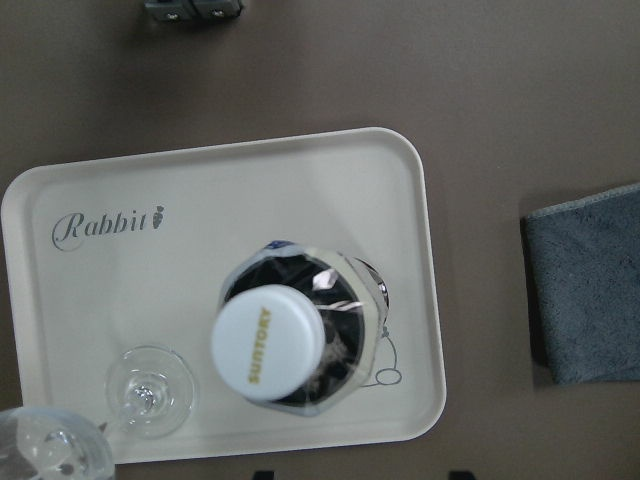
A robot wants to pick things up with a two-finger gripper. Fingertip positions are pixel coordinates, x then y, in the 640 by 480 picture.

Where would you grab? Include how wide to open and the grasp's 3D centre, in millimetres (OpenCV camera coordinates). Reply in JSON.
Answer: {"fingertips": [[206, 387], [369, 286]], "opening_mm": 86, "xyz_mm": [-15, 44, 206]}

